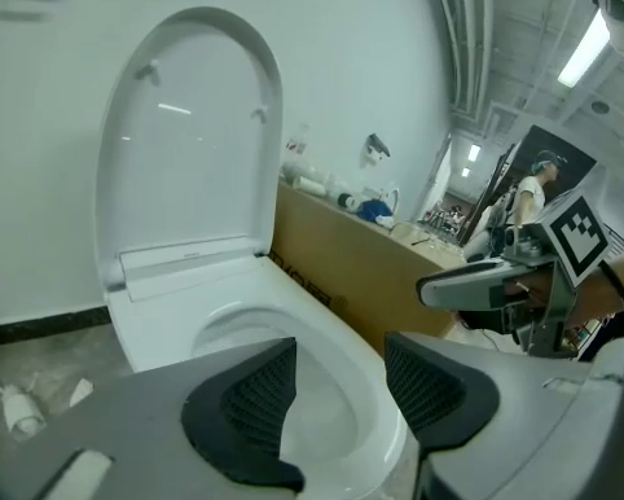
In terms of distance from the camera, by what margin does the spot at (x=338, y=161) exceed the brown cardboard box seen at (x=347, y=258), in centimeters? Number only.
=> 64.0
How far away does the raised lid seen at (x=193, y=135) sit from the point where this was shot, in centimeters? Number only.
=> 31.6
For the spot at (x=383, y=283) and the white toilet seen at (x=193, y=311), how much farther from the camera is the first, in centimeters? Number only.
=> 7.4
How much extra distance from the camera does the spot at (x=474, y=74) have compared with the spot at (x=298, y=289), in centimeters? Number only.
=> 86.4
